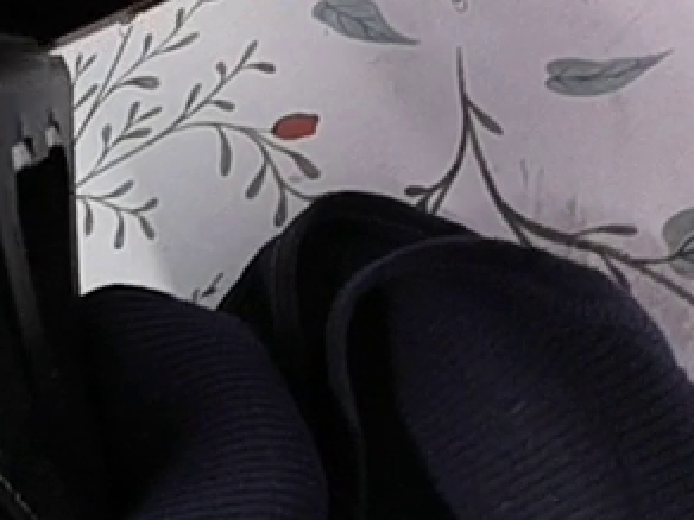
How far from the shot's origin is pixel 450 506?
12.3 centimetres

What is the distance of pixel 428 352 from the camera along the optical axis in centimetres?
12.9

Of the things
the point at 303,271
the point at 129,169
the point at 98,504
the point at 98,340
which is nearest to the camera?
the point at 98,504

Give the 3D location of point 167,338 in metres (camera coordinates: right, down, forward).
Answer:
(-0.028, 0.012, 0.122)

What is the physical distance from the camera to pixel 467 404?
0.408ft

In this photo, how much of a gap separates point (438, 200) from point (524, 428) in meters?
0.056

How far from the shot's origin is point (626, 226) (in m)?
0.143

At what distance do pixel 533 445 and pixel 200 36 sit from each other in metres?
0.141

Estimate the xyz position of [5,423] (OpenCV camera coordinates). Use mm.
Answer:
(-38, 18, 84)

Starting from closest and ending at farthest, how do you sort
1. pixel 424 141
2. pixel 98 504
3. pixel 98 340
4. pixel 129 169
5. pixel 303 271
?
1. pixel 98 504
2. pixel 98 340
3. pixel 303 271
4. pixel 424 141
5. pixel 129 169

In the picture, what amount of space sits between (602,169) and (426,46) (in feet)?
0.170

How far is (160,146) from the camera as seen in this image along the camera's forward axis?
0.193 metres

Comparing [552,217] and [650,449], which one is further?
[552,217]

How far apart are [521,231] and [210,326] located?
2.43 inches

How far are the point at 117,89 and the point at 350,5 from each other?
0.219 ft

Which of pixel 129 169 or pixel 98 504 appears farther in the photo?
pixel 129 169

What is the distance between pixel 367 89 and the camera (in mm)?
179

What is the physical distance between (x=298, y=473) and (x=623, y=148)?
0.291 feet

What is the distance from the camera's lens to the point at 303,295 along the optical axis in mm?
142

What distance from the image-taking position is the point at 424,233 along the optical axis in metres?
0.145

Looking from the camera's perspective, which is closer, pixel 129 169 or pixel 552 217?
pixel 552 217

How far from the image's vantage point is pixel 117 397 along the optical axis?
0.379 ft

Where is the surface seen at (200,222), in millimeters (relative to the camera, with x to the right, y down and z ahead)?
(-32, -9, 178)
